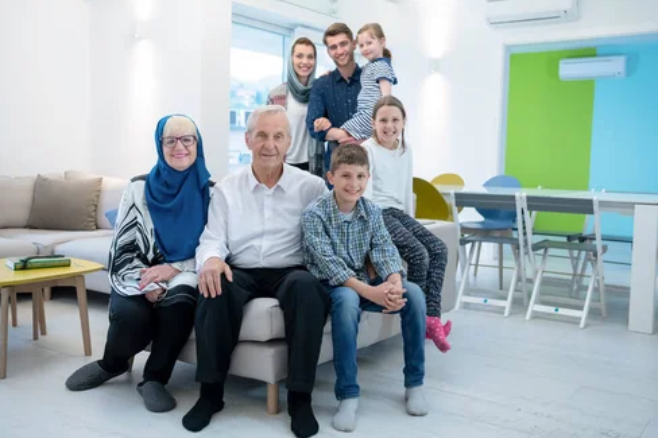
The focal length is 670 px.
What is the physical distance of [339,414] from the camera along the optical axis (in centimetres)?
238

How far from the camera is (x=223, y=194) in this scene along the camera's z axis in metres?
2.67

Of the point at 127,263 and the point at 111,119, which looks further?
the point at 111,119

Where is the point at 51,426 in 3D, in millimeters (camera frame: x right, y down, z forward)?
(-959, 719, 2285)

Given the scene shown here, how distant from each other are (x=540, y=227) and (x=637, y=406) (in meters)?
6.37

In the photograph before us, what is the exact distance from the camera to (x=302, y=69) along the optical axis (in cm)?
353

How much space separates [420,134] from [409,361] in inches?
188

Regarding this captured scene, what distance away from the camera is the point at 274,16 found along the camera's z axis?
19.0 feet

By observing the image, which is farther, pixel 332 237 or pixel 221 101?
pixel 221 101

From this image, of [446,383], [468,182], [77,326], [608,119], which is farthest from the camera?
[608,119]

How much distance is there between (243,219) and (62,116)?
11.2 ft

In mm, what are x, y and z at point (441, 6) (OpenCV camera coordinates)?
(1162, -2201, 6900)

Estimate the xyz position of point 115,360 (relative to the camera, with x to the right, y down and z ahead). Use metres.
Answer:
(-0.85, 0.56, 2.62)

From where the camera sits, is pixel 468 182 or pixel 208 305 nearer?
pixel 208 305

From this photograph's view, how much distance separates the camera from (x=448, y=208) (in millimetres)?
4111

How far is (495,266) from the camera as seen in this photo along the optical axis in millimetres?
5978

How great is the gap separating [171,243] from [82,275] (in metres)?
0.60

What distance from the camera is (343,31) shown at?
3359 mm

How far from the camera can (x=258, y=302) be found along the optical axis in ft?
8.11

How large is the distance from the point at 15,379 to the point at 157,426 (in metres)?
0.84

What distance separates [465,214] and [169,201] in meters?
4.62

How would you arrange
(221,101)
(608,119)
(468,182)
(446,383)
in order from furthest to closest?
(608,119)
(468,182)
(221,101)
(446,383)

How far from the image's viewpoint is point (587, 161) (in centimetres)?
845
